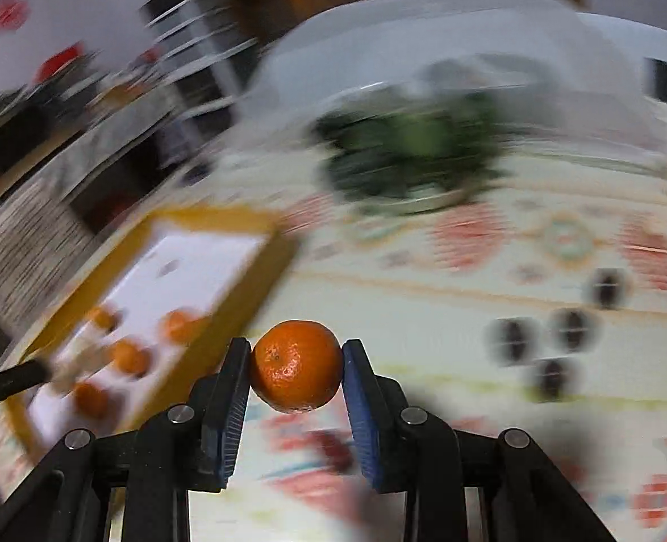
Can you tell how far the spot at pixel (518, 357) is from the camera? Tell me briefly. -> I'd say 20.0 centimeters.
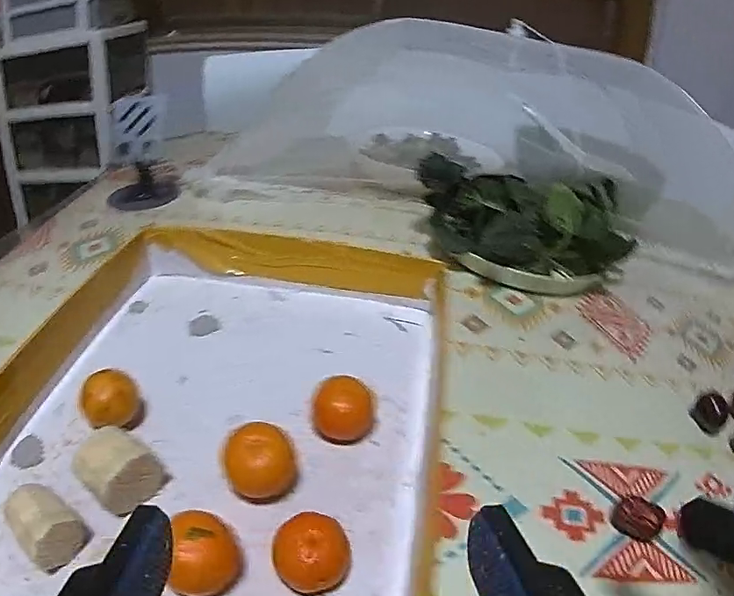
Can you tell how far the spot at pixel (634, 457) is from the camera? Tell me briefly. -> I'd say 29.3 centimeters.
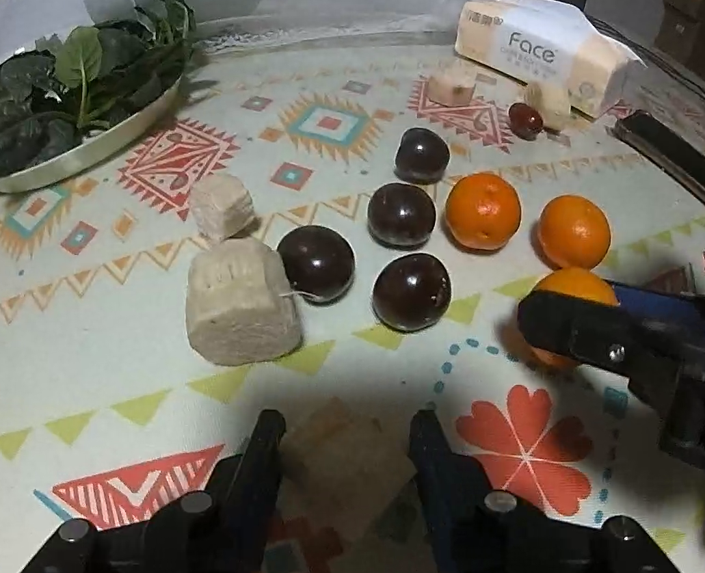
Can you tell how far the spot at pixel (434, 35) is from the camera? Tell me briefly. -> I'd say 33.8 centimeters.
